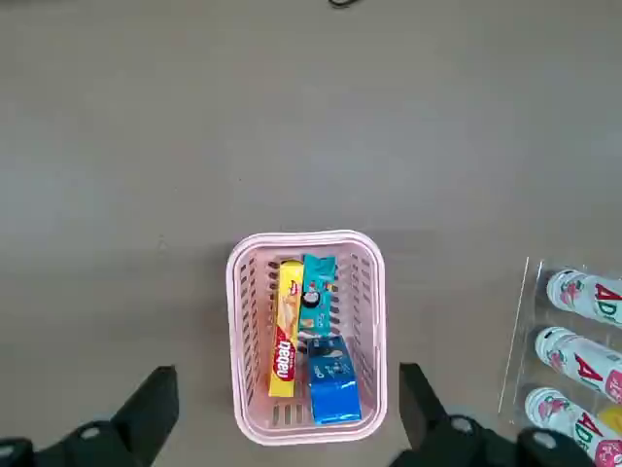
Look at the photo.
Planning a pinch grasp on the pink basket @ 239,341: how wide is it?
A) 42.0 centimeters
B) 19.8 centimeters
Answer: B) 19.8 centimeters
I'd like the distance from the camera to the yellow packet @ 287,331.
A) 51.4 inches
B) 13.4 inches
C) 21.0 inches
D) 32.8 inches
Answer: C) 21.0 inches
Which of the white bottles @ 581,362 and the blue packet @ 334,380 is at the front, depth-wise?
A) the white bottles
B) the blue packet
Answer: B) the blue packet
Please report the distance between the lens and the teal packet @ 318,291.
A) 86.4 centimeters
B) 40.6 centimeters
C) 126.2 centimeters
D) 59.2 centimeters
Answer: D) 59.2 centimeters
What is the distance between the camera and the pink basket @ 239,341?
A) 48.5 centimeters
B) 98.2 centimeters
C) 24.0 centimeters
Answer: A) 48.5 centimeters
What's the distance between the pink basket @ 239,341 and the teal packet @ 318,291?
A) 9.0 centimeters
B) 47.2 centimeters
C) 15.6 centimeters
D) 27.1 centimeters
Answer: C) 15.6 centimeters
